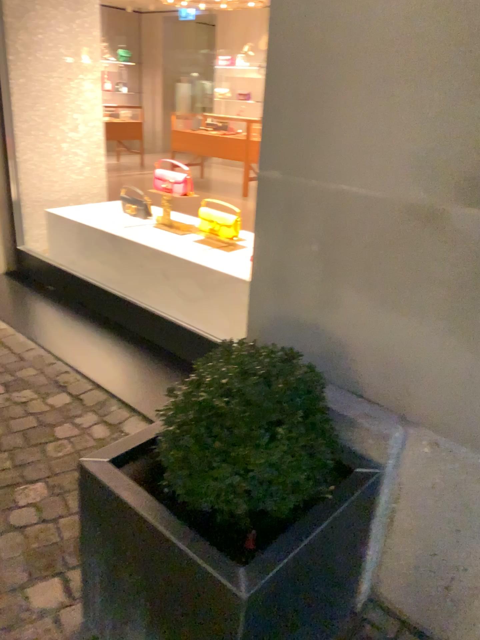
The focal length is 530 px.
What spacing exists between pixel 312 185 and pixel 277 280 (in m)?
0.28

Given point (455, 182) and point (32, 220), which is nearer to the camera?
point (455, 182)

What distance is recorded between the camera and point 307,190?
1334 millimetres

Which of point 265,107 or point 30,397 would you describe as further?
point 30,397

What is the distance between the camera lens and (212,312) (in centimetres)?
265

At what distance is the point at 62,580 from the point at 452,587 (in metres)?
1.03

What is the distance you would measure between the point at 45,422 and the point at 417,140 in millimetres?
1753

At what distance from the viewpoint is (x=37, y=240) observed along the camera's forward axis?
148 inches

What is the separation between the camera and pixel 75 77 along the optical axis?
143 inches

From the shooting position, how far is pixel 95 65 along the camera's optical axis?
12.2ft

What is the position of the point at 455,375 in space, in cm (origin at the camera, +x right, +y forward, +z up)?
(48, 119, -14)

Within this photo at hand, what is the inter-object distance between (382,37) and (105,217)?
2616 mm

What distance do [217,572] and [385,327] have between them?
667mm

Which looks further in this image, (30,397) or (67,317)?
(67,317)

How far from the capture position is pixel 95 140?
12.9ft

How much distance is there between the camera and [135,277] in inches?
119

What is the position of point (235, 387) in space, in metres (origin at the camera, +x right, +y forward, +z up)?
(-0.01, 1.10, -0.15)

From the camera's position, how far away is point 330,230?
132 centimetres

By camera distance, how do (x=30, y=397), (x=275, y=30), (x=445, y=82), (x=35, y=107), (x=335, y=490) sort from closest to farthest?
(x=445, y=82), (x=335, y=490), (x=275, y=30), (x=30, y=397), (x=35, y=107)

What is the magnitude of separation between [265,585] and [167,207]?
2922mm

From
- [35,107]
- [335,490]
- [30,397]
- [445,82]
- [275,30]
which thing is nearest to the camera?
[445,82]

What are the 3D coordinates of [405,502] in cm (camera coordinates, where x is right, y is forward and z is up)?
(41, 133, -47)

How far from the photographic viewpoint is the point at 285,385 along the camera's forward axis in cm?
110
